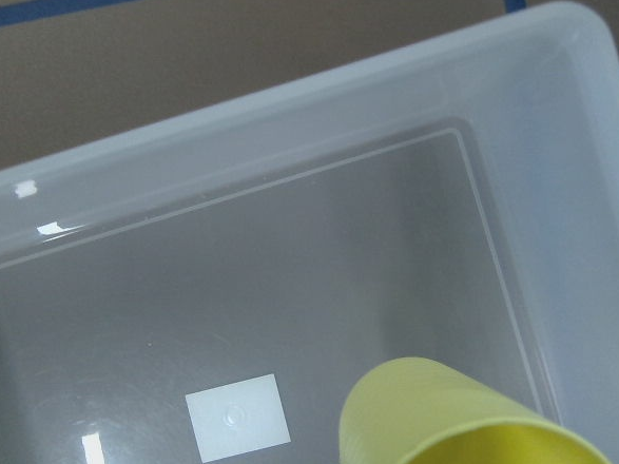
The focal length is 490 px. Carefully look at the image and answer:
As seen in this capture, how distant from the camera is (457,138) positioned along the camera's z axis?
9.30 inches

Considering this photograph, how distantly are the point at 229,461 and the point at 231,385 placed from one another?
38 mm

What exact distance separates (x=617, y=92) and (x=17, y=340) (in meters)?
0.269

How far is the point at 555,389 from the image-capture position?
236 mm

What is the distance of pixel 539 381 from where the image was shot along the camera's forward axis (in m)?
0.237

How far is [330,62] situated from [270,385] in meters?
0.159

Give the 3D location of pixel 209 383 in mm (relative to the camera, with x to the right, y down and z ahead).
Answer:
(-49, 74, 240)

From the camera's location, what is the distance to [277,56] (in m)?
0.238

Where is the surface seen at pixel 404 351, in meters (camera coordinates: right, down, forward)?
(0.046, 0.058, 0.238)

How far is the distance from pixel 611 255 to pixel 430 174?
0.299ft

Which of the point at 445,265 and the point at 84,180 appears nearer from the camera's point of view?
the point at 84,180

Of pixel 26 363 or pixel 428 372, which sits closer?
pixel 428 372

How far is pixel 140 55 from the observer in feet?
0.785

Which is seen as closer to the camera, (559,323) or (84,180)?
(84,180)

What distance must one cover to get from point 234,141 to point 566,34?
112 millimetres

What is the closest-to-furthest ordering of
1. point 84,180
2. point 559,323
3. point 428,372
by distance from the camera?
point 84,180, point 428,372, point 559,323

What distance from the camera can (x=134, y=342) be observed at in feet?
0.789

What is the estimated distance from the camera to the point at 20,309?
0.241m

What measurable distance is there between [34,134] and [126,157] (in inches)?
5.02

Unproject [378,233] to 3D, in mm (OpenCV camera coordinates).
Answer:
(33, 1, 238)

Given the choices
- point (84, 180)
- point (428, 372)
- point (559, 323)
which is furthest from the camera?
point (559, 323)

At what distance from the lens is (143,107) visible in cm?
24.0

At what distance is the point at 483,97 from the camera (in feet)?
0.741
